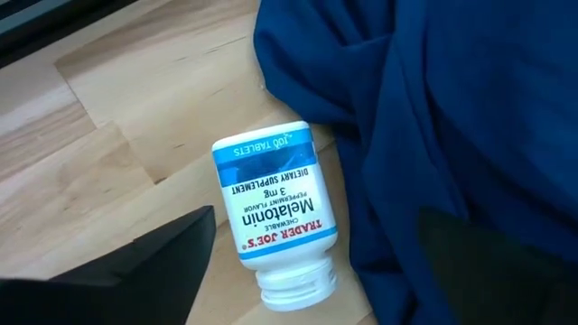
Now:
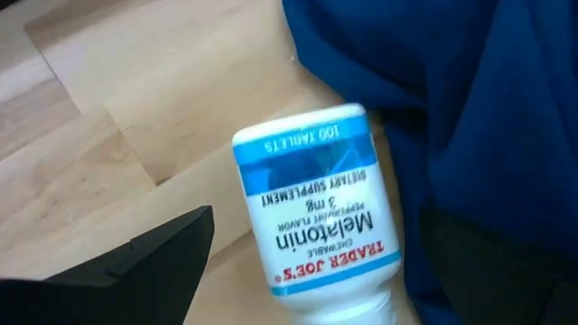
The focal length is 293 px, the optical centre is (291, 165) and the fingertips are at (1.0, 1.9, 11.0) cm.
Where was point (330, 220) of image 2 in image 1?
[281, 204]
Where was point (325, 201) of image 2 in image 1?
[277, 191]
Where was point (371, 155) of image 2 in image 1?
[312, 157]
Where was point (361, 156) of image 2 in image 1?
[304, 158]
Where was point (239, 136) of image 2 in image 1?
[216, 144]
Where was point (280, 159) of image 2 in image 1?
[245, 160]
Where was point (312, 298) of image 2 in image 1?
[268, 260]
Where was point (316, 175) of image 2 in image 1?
[271, 172]
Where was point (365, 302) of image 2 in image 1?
[310, 265]
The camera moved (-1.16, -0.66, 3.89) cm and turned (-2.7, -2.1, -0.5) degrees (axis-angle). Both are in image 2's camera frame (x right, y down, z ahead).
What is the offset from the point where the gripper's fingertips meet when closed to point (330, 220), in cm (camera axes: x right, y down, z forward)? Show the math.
Match in image 1: (281, 204)
Lens distortion: small
With the camera's turn undone = (281, 204) rotated by (2.7, 2.1, 0.5) degrees = (291, 190)
Disparity in x = 291 - 330 = -39 px
Pixels from centre = 291 - 291 = 0 px
Depth = (focal length · move right - pixels from centre · move ahead) / disparity = (293 · (-1.16) - 0 · 3.89) / (-39) = (-339.88 - 0) / (-39) = -339.88 / (-39) = 8.7 cm
Right of the camera = (x - centre x) · depth / focal length = (330 - 291) · 8.7 / 293 = 1.2 cm
Down from the camera = (y - centre y) · depth / focal length = (220 - 165) · 8.7 / 293 = 1.6 cm
From the fingertips = (right, down, depth) - fingertips = (1.2, 1.6, 8.7) - (1.0, 1.9, 11.0) = (0.2, -0.3, -2.3) cm
Would closing now pinch that exact spot? maybe
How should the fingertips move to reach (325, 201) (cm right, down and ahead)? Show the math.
Match in image 1: (277, 191)
Lens distortion: small
With the camera's turn undone = (277, 191) rotated by (2.7, 2.1, 0.5) degrees = (288, 177)
Disparity in x = 288 - 325 = -37 px
Pixels from centre = 288 - 291 = -3 px
Depth = (focal length · move right - pixels from centre · move ahead) / disparity = (293 · (-1.16) - (-3) · 3.89) / (-37) = (-339.88 - (-11.67)) / (-37) = -328.21 / (-37) = 8.9 cm
Right of the camera = (x - centre x) · depth / focal length = (325 - 291) · 8.9 / 293 = 1.0 cm
Down from the camera = (y - centre y) · depth / focal length = (201 - 165) · 8.9 / 293 = 1.1 cm
From the fingertips = (right, down, depth) - fingertips = (1.0, 1.1, 8.9) - (1.0, 1.9, 11.0) = (0.0, -0.8, -2.1) cm
Would closing now pinch that exact spot? maybe
